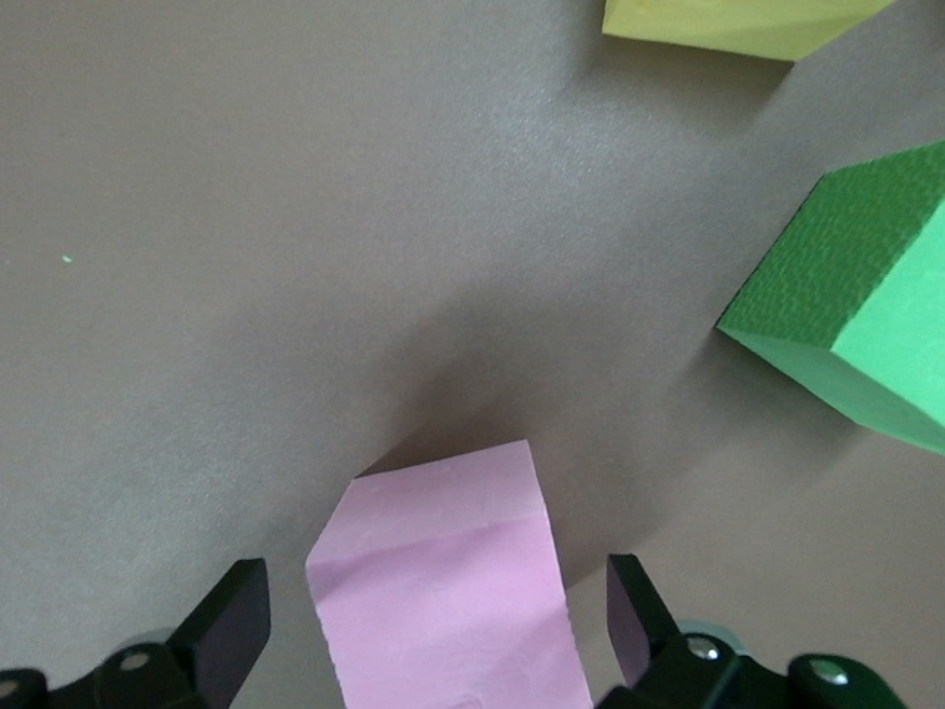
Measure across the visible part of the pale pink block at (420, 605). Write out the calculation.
Real span ≈ 5.9 cm
Edge pixels: (324, 628), (558, 573)
Span in the image = √((558 − 324)² + (628 − 573)²) = 240 px
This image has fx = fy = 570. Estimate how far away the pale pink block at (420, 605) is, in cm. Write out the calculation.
Distance from the camera = focal length × real span ÷ span in the image = 570 × 5.9 ÷ 240 = 14.0 cm
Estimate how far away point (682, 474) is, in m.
0.197
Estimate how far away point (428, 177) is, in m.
0.180
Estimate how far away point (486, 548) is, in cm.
13.6
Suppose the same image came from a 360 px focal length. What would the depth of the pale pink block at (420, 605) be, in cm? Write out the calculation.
Distance from the camera = focal length × real span ÷ span in the image = 360 × 5.9 ÷ 240 = 8.8 cm
